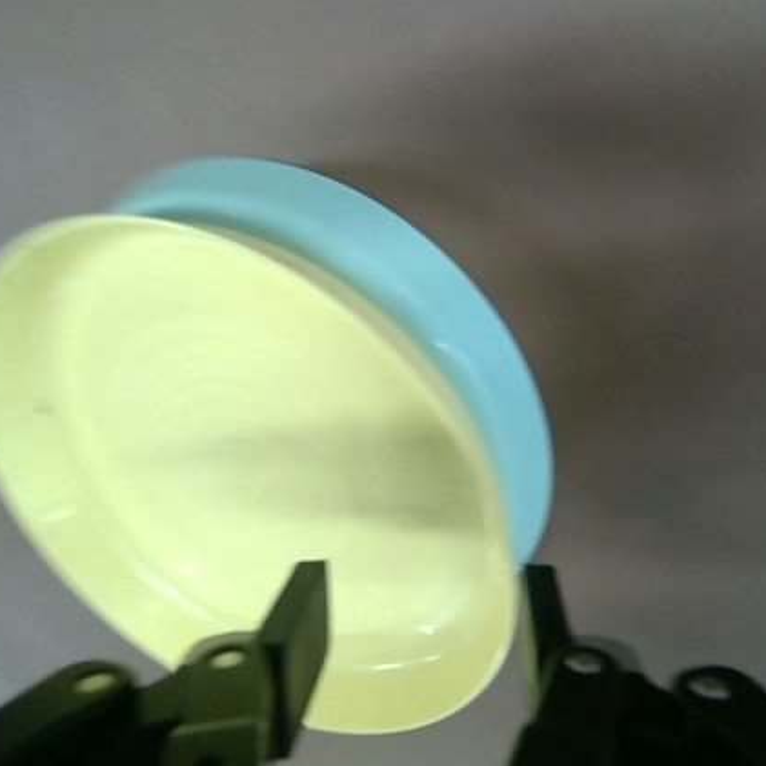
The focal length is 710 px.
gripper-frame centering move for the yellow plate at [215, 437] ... left: 6.8 cm, then up: 2.6 cm
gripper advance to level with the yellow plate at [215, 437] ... 5.6 cm
